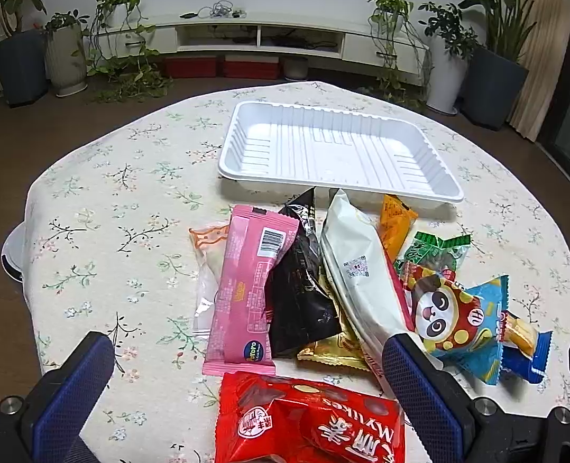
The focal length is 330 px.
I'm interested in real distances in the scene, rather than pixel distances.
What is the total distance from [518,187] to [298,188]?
0.382 meters

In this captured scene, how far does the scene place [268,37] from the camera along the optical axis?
176.0cm

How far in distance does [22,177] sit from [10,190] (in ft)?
0.296

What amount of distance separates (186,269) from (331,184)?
6.23 inches

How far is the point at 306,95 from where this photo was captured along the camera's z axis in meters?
0.544

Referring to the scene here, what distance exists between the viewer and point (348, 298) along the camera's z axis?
0.712ft

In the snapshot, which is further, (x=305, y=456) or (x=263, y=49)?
(x=263, y=49)

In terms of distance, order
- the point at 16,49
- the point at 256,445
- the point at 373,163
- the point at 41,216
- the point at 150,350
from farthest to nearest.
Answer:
the point at 16,49 > the point at 373,163 > the point at 41,216 > the point at 150,350 > the point at 256,445

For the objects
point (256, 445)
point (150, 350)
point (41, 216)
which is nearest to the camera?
point (256, 445)

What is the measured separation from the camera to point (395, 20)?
1.478 meters

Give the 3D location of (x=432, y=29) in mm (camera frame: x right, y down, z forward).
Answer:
(941, -1233, 1580)

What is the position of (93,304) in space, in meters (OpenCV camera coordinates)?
(-0.145, 0.055, 0.213)

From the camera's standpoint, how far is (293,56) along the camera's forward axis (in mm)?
1799

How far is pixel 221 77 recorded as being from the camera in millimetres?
1875

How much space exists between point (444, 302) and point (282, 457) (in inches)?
5.82

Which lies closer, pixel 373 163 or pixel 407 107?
pixel 373 163

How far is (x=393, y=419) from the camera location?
153 millimetres

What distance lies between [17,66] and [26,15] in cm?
41.2

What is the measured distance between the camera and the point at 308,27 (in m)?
1.586

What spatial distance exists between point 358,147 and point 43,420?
0.430m

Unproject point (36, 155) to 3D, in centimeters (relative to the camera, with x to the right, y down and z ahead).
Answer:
(-118.2, -38.8, 120.5)

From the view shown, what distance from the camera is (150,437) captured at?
0.153m
